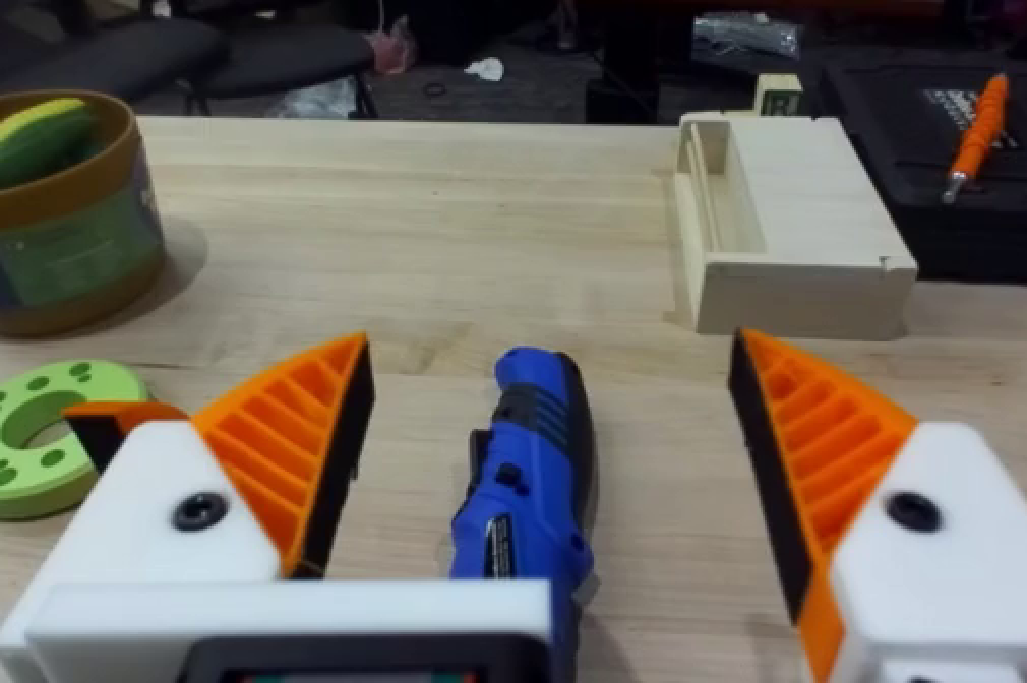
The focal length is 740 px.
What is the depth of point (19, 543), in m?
0.33
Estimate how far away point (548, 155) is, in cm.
60.0
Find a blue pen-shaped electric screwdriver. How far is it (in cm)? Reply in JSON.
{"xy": [517, 533], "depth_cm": 28.1}
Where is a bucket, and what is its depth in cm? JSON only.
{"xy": [37, 253], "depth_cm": 39.3}
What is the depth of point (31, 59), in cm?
176.6
